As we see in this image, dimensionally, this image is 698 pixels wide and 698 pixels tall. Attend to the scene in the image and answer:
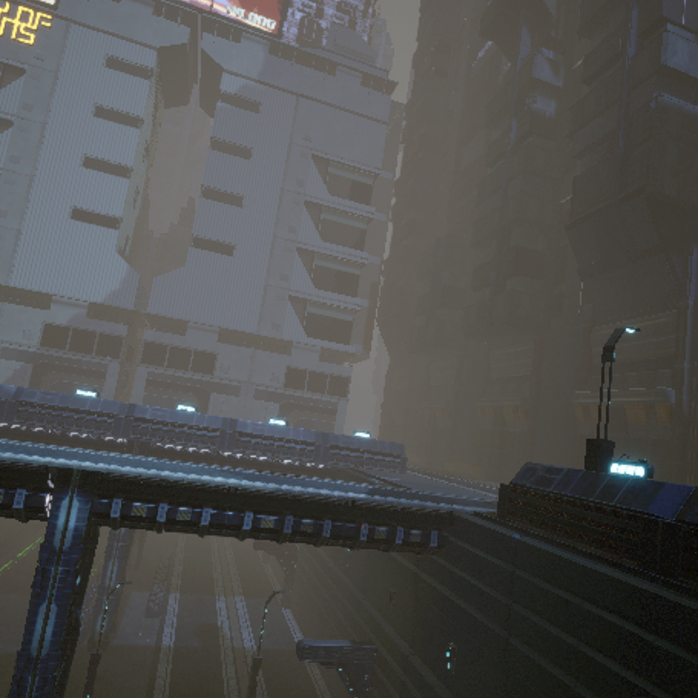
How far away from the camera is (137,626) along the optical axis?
1204 inches

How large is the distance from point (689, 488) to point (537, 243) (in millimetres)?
32109

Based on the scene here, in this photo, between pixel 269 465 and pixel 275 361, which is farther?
pixel 275 361

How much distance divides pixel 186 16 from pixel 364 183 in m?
28.3

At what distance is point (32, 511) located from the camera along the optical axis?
47.1ft

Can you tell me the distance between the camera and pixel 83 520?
14313mm

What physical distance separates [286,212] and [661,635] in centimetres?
5621

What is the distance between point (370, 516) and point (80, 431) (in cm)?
1911

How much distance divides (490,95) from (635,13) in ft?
80.8

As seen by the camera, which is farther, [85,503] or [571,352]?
[571,352]

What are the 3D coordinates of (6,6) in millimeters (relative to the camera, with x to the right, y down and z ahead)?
(-36403, -36179, 53191)

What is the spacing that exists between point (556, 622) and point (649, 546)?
3.19 m

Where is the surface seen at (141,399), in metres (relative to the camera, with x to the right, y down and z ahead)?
(-22.40, 5.54, 52.21)

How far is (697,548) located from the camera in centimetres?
1011

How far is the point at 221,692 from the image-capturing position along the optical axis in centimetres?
2457

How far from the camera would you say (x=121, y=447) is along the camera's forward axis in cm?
2815

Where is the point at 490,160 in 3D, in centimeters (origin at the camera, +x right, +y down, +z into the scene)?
(1289, -1724, 4638)

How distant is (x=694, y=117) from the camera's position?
2884 cm

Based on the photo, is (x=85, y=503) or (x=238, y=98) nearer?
(x=85, y=503)

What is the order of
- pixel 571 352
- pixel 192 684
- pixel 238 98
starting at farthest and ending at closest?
pixel 238 98
pixel 571 352
pixel 192 684

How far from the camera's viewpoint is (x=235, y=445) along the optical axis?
29946 millimetres

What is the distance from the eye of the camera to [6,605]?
3311cm

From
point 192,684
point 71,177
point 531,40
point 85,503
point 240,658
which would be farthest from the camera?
point 71,177
